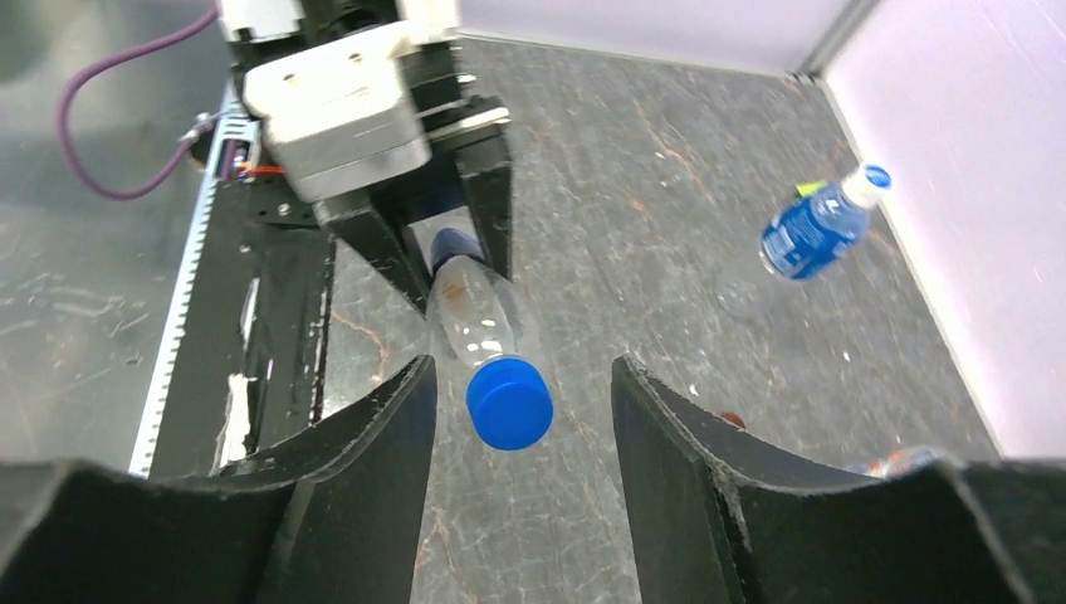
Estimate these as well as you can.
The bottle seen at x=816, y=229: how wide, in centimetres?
6.4 cm.
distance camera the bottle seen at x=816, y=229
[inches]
18.1 in.
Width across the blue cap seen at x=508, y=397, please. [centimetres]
2.9 cm.
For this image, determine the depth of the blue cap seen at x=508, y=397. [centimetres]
19.0 cm.
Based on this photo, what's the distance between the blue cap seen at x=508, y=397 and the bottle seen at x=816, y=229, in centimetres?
38.2 cm.
